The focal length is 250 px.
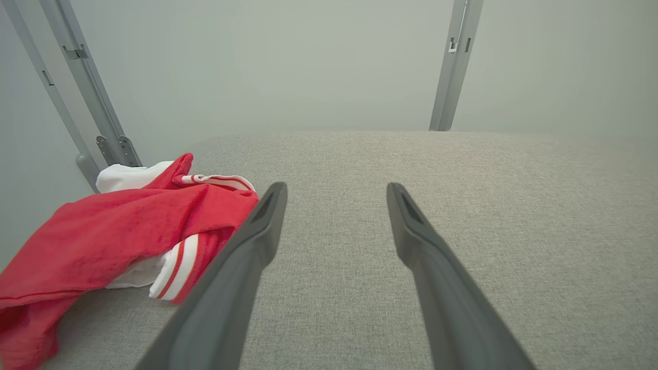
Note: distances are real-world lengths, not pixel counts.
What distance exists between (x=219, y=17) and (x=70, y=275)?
2.209ft

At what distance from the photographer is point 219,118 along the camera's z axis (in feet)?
2.511

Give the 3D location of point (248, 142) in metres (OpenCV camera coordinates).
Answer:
(-0.143, -0.062, 0.448)

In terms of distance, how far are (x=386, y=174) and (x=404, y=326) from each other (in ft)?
0.620

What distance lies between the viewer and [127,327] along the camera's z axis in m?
0.183

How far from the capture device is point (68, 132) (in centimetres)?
63.1

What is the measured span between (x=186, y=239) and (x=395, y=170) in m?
0.252

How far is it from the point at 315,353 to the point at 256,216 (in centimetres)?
13.7

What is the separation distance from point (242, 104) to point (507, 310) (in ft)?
2.461

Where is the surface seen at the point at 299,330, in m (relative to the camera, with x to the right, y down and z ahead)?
(-0.021, 0.112, 0.180)

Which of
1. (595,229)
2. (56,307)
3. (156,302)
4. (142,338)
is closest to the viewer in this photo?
(56,307)

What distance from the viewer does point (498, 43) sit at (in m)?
0.661

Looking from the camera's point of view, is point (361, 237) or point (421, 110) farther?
point (421, 110)

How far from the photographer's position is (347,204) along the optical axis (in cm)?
28.2

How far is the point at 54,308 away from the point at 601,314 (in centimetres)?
38.7

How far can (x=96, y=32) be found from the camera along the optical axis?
0.631 metres

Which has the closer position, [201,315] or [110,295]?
[201,315]

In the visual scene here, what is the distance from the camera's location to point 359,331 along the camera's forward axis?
178 millimetres

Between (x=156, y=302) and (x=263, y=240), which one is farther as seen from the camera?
(x=156, y=302)

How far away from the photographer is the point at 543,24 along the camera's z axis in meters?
0.632

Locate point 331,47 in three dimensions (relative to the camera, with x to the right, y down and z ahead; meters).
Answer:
(0.007, -0.344, 0.664)

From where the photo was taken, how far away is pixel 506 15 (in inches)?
24.62

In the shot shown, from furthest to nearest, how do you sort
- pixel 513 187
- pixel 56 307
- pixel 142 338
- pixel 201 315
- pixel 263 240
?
pixel 513 187
pixel 142 338
pixel 56 307
pixel 263 240
pixel 201 315
